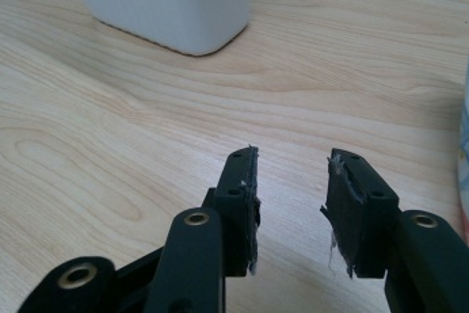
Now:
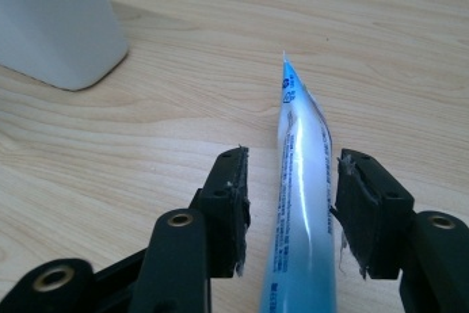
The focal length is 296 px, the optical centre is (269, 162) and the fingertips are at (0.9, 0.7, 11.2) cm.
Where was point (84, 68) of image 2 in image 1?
[213, 32]
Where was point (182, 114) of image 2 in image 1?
[317, 86]
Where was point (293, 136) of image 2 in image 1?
out of view
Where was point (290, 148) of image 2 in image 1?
out of view
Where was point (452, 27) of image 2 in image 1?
out of view
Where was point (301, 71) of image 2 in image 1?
[443, 52]
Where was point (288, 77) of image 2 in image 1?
out of view
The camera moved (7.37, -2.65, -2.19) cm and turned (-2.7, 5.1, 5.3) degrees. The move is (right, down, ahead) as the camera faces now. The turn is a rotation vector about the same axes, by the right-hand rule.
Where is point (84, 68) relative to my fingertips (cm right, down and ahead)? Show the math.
Same point in image 1: (213, 32)
Lens distortion: small
Without the rotation = (213, 32) rotated by (2.7, -5.1, -5.3) degrees = (171, 19)
Disparity in x = 171 − 84 = 87 px
Pixels from centre = 171 − 269 = -98 px
Depth = (focal length × move right − pixels from centre × move ahead) / disparity = (296 × 7.37 − (-98) × (-2.19)) / 87 = (2181.52 − 214.62) / 87 = 1966.9 / 87 = 22.6 cm
Right of the camera = (x − centre x) × depth / focal length = (84 − 269) × 22.6 / 296 = -14.1 cm
Down from the camera = (y − centre y) × depth / focal length = (68 − 162) × 22.6 / 296 = -7.2 cm
Offset = (right, down, depth) − fingertips = (-14.1, -7.2, 22.6) − (0.9, 0.7, 11.2) = (-15.0, -7.9, 11.4) cm
If I closed now, would that point be between the fingertips? no
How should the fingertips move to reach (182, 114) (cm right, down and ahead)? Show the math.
Same point in image 1: (317, 86)
Lens distortion: small
Without the rotation = (317, 86) rotated by (2.7, -5.1, -5.3) degrees = (283, 69)
Disparity in x = 283 − 182 = 101 px
Pixels from centre = 283 − 269 = 14 px
Depth = (focal length × move right − pixels from centre × move ahead) / disparity = (296 × 7.37 − 14 × (-2.19)) / 101 = (2181.52 − (-30.66)) / 101 = 2212.18 / 101 = 21.9 cm
Right of the camera = (x − centre x) × depth / focal length = (182 − 269) × 21.9 / 296 = -6.4 cm
Down from the camera = (y − centre y) × depth / focal length = (114 − 162) × 21.9 / 296 = -3.6 cm
Offset = (right, down, depth) − fingertips = (-6.4, -3.6, 21.9) − (0.9, 0.7, 11.2) = (-7.3, -4.3, 10.7) cm
If I closed now, would that point be between the fingertips? no
